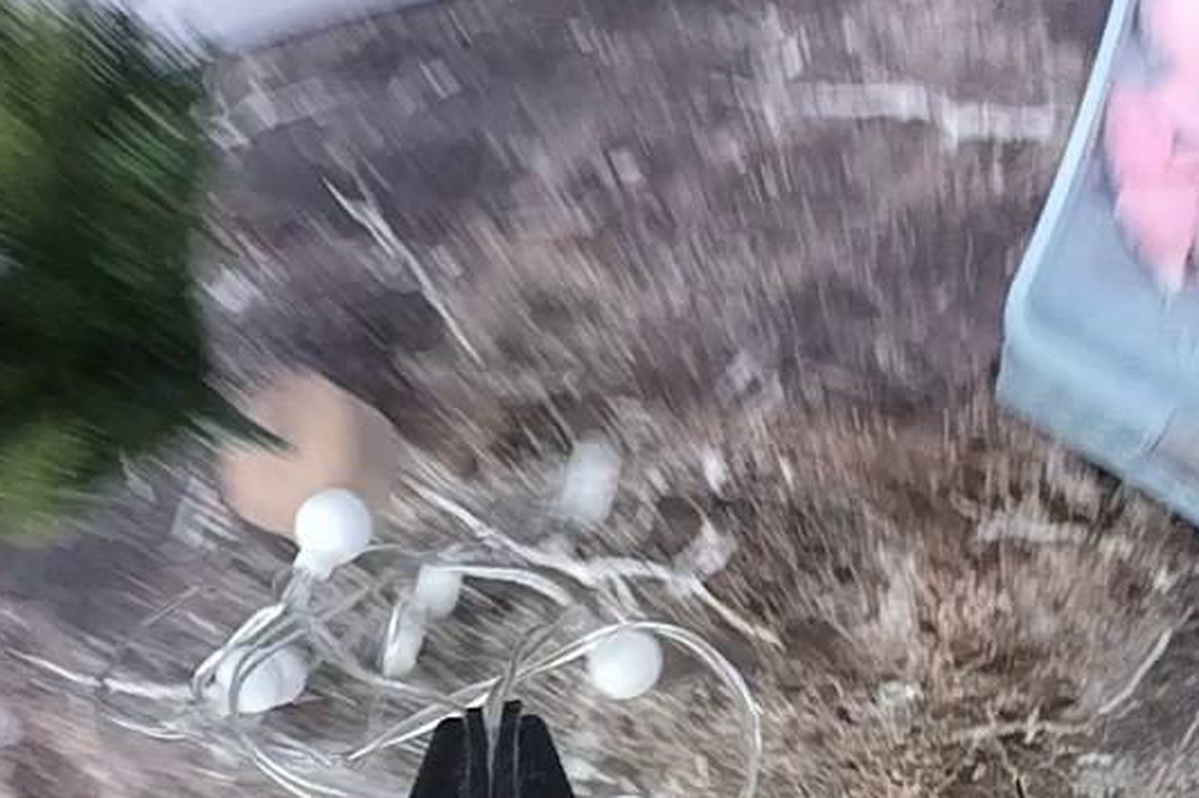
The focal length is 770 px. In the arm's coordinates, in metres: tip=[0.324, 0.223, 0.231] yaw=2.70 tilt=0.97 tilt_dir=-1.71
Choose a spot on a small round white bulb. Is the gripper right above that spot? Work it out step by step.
Small round white bulb: pixel (627, 663)
Going straight down, the gripper lands at: (714, 712)
Error right in the image ≈ -0.035 m
Error up in the image ≈ 0.022 m
Image right, in the arm's axes = (cos(yaw), sin(yaw)) = (cos(2.70), sin(2.70)) = (-0.904, 0.427)
Image up, in the arm's axes = (-sin(yaw), cos(yaw)) = (-0.427, -0.904)
Move = error right · image right + error up · image up = -0.035 · (-0.904, 0.427) + 0.022 · (-0.427, -0.904) = (0.022, -0.035) m
New position = tip + move = (0.324, 0.223) + (0.022, -0.035) = (0.346, 0.188) m
Distance to move = √(0.022² + (-0.035)²) = 0.041 m
Lined up (within 0.02 m)? 0.041 ≥ 0.02, so no
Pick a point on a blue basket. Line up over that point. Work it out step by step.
Blue basket: pixel (1091, 386)
Going straight down, the gripper lands at: (714, 712)
Error right in the image ≈ 0.141 m
Error up in the image ≈ 0.078 m
Image right, in the arm's axes = (cos(yaw), sin(yaw)) = (cos(2.70), sin(2.70)) = (-0.904, 0.427)
Image up, in the arm's axes = (-sin(yaw), cos(yaw)) = (-0.427, -0.904)
Move = error right · image right + error up · image up = 0.141 · (-0.904, 0.427) + 0.078 · (-0.427, -0.904) = (-0.161, -0.010) m
New position = tip + move = (0.324, 0.223) + (-0.161, -0.010) = (0.163, 0.213) m
Distance to move = √((-0.161)² + (-0.010)²) = 0.161 m
Lined up to begin with (within 0.02 m)? 0.161 ≥ 0.02, so no
